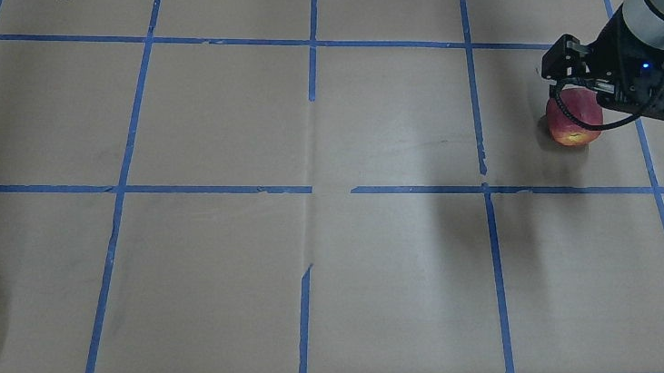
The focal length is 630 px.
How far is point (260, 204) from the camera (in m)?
0.840
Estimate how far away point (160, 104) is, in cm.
90.6
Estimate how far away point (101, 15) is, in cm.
98.4
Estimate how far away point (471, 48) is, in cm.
98.1
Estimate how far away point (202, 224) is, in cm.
82.6
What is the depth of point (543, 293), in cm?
79.9
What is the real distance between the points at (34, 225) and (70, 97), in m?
0.189
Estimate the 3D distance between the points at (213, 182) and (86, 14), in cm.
35.7
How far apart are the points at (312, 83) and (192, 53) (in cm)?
18.9
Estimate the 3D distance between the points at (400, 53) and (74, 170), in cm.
49.1
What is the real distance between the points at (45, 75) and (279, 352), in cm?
52.1
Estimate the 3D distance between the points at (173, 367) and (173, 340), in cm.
2.9
